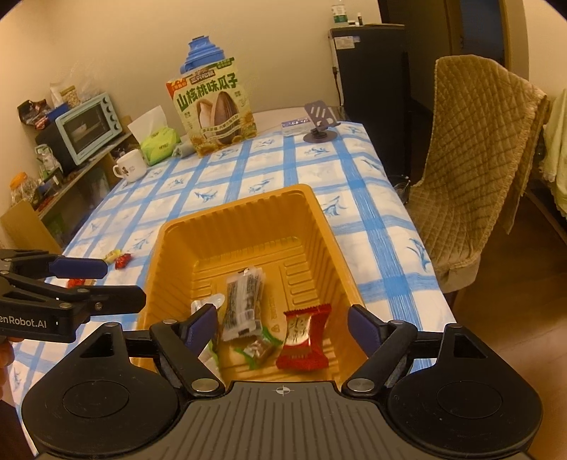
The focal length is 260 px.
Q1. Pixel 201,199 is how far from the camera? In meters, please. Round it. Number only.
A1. 0.52

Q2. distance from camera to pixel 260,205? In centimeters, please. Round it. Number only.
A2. 35

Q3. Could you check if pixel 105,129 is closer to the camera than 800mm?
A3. no

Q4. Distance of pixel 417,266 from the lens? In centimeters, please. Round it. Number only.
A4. 29

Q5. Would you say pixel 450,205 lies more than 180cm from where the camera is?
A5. no

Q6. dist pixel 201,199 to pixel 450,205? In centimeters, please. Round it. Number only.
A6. 78

